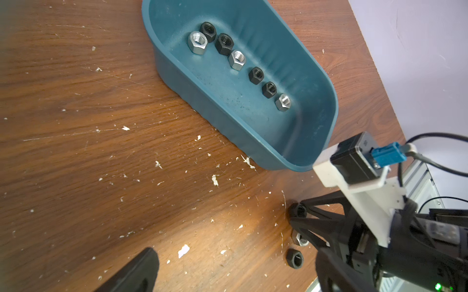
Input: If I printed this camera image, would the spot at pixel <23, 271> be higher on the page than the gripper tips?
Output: No.
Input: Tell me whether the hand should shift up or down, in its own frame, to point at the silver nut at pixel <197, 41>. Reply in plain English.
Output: It's up in the gripper's frame.
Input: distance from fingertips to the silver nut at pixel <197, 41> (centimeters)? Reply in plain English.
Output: roughly 25.4 centimeters
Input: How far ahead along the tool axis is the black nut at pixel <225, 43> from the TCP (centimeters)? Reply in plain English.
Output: 23.9 centimeters along the approach axis.
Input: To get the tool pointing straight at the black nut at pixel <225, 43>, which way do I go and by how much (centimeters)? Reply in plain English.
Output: Correction is 1.4 centimeters left and 12.3 centimeters up.
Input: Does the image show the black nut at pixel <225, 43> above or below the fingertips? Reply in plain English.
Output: The black nut at pixel <225, 43> appears above the fingertips in the image.
